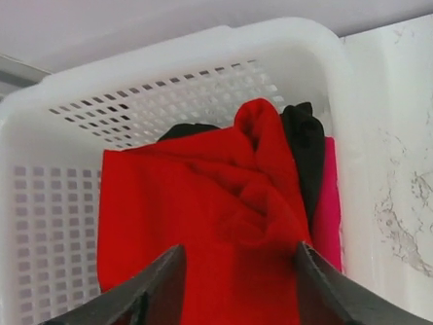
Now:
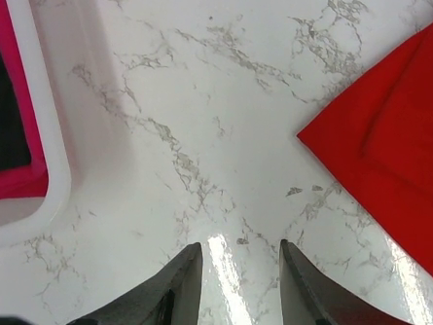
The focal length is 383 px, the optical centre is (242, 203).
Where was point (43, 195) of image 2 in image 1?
out of view
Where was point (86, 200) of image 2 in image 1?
out of view
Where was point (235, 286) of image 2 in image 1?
out of view
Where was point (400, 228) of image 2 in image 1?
out of view
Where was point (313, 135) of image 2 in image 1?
out of view
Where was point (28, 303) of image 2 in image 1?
out of view
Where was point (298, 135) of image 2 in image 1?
out of view
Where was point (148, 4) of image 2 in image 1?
out of view
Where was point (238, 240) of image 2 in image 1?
out of view
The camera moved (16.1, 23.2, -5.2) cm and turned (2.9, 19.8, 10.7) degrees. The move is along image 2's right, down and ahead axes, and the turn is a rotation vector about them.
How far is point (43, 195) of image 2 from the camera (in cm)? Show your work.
In image 1: out of view, so can't triangulate
Depth ≈ 33.4 cm
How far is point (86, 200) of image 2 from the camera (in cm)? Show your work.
In image 1: out of view, so can't triangulate
Depth ≈ 34.4 cm
